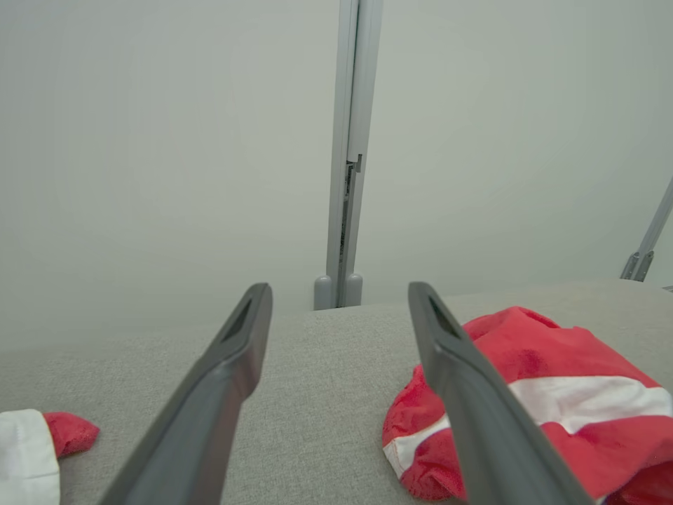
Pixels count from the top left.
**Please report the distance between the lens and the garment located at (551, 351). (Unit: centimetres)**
20.2 centimetres

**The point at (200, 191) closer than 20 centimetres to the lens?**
no

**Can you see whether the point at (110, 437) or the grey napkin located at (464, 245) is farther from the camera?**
I don't see any grey napkin in this image.

